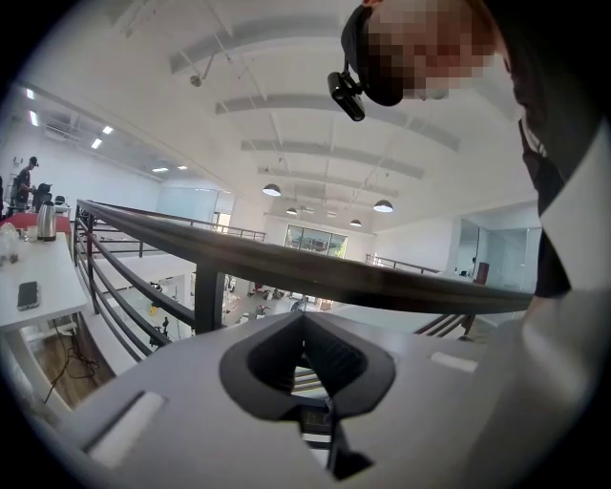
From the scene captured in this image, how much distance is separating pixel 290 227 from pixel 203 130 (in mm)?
4936

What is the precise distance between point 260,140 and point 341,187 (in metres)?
3.060

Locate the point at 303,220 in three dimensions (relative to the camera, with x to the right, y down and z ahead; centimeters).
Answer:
(-4.9, -112.2, 651.8)

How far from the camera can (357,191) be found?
4.746 metres

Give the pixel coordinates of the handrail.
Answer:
(335, 277)

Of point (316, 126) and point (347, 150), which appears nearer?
point (316, 126)

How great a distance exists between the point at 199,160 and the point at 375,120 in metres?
3.554

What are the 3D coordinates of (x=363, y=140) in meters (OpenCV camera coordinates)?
(1.285, -2.266, 2.640)

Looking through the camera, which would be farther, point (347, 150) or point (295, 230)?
point (295, 230)

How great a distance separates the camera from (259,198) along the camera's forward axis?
5700 mm

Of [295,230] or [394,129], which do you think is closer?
[394,129]

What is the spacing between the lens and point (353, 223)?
5587 millimetres

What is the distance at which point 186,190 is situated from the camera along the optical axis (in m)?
4.689

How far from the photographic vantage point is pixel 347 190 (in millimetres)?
4943

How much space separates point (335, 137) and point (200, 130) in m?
2.906

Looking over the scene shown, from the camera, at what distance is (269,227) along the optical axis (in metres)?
6.838

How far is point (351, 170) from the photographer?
3.791 metres

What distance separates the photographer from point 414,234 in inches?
133.72
